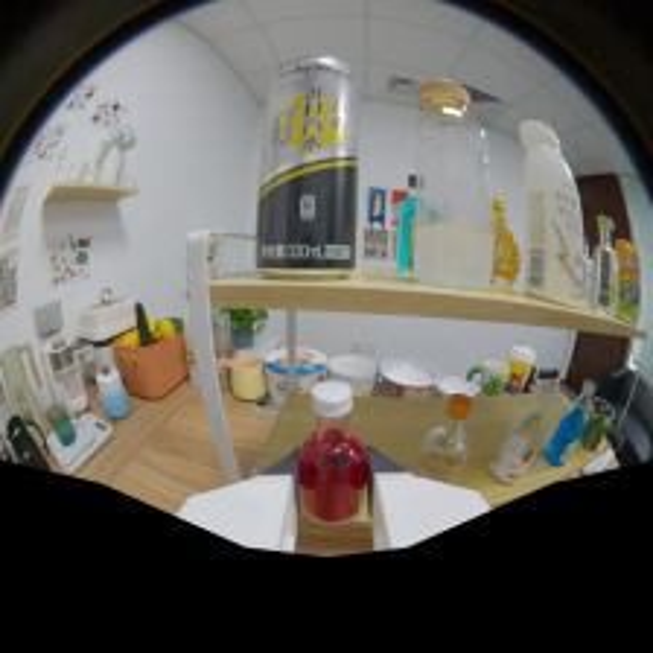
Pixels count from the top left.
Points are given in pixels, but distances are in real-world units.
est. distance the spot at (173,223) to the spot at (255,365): 93 cm
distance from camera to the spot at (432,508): 6 cm
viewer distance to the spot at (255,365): 58 cm
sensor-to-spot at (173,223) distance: 99 cm
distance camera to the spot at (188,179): 101 cm
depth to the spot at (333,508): 10 cm
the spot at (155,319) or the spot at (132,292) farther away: The spot at (155,319)
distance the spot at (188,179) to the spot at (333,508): 145 cm
